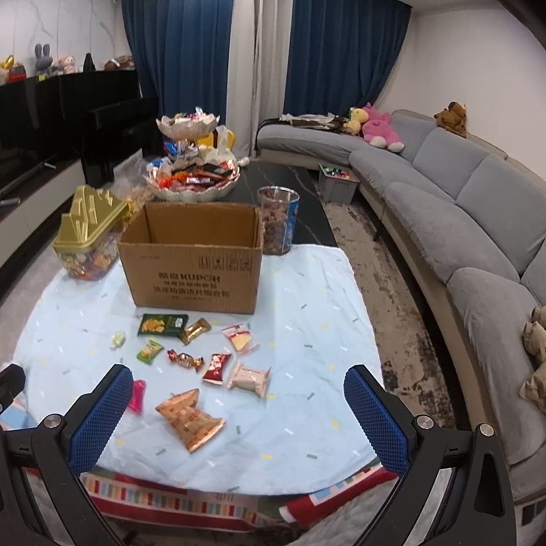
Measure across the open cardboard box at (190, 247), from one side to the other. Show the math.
Physical size ~ 20.7 cm
Edge pixels: (187, 310), (193, 203)
Apparent size = sqrt((193 - 187)**2 + (310 - 203)**2) = 107 px
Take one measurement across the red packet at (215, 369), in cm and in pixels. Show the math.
Physical size ~ 4.8 cm
Edge pixels: (211, 382), (221, 353)
Apparent size = sqrt((221 - 211)**2 + (382 - 353)**2) = 31 px
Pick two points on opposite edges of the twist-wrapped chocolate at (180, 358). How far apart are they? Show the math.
Physical size ~ 5.8 cm
Edge pixels: (167, 355), (202, 365)
Apparent size = sqrt((202 - 167)**2 + (365 - 355)**2) = 36 px
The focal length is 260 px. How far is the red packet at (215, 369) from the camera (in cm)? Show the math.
Depth = focal length * physical size / apparent size = 260 * 4.8 / 31 = 40.3 cm
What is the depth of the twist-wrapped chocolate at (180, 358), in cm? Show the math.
Depth = focal length * physical size / apparent size = 260 * 5.8 / 36 = 41.9 cm
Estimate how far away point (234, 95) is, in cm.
205.4
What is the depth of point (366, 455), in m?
0.284
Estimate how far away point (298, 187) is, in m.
0.943
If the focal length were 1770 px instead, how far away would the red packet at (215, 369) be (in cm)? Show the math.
Depth = focal length * physical size / apparent size = 1770 * 4.8 / 31 = 274.1 cm
